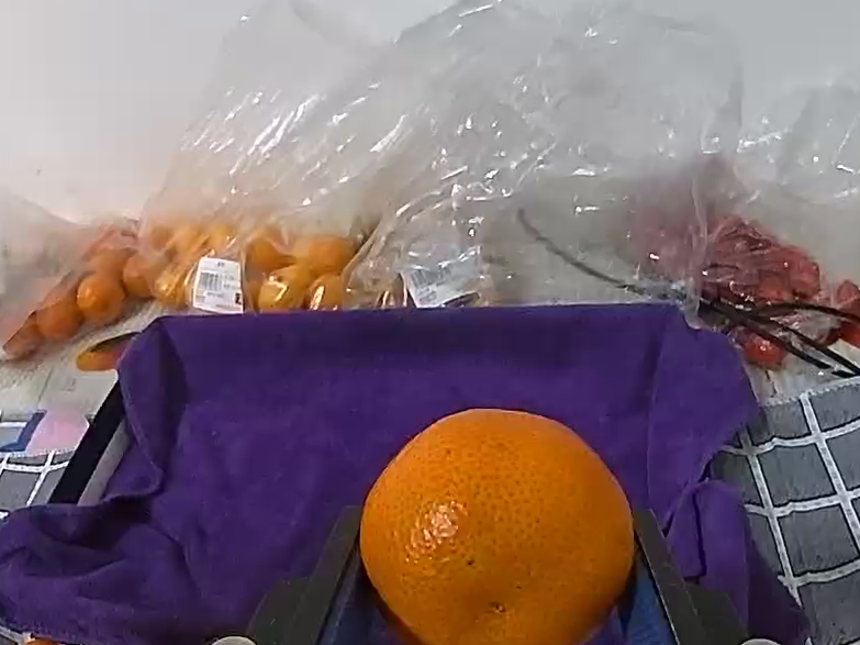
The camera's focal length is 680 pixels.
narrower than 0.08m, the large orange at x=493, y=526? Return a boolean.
true
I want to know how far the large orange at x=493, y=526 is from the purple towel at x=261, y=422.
approx. 0.307m
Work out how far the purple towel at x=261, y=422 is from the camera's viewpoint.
approx. 0.366m
